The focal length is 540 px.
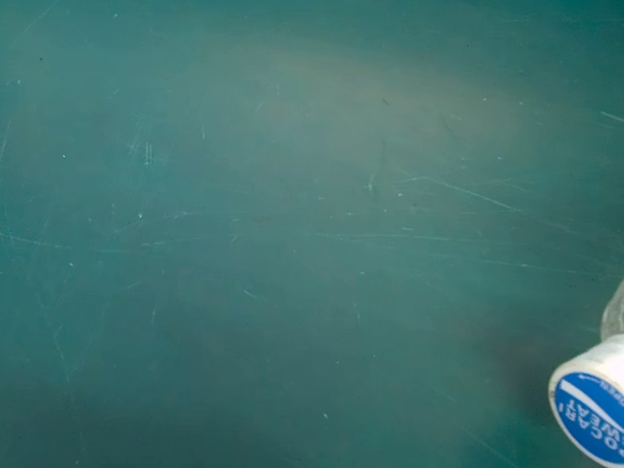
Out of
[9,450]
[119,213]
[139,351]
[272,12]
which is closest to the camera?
[9,450]

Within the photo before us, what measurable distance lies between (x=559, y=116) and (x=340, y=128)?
108mm

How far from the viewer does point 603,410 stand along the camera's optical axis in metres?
0.169

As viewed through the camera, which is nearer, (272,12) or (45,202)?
(45,202)

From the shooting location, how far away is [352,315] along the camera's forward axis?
0.665 ft

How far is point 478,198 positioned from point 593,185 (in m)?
0.055

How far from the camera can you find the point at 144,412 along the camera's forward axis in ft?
0.536

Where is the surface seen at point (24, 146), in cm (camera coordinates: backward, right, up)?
(-20.2, -12.1, 3.4)

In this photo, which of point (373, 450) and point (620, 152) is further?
point (620, 152)

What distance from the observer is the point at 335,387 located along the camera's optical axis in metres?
0.187

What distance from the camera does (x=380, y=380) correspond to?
192mm

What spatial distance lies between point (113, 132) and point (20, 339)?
94mm

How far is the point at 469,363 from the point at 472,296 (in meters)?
0.025

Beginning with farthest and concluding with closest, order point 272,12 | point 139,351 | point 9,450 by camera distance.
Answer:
point 272,12
point 139,351
point 9,450

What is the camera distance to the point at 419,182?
9.70 inches

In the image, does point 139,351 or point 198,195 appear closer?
point 139,351

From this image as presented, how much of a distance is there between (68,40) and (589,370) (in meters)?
0.238

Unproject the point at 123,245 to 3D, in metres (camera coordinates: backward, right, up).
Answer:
(-0.191, -0.071, -0.005)

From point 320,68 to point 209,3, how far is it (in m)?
0.072

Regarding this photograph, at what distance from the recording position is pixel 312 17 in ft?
0.965

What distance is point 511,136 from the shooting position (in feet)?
0.902

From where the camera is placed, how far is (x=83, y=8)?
25.7cm

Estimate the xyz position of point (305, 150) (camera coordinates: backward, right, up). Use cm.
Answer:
(-24.0, -0.5, 3.4)
